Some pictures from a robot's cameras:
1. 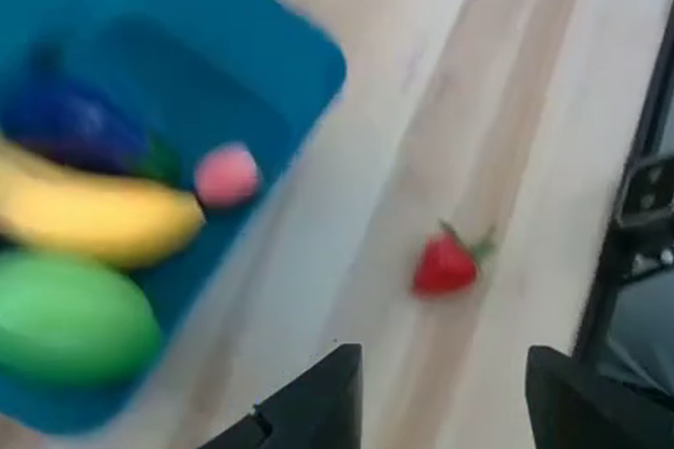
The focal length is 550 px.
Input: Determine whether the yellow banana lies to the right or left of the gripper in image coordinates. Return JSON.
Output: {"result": "left"}
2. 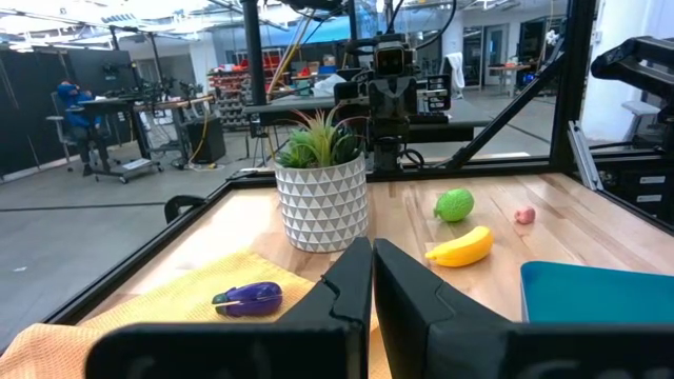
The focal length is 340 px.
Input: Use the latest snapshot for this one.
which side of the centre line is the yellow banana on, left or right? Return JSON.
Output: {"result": "right"}
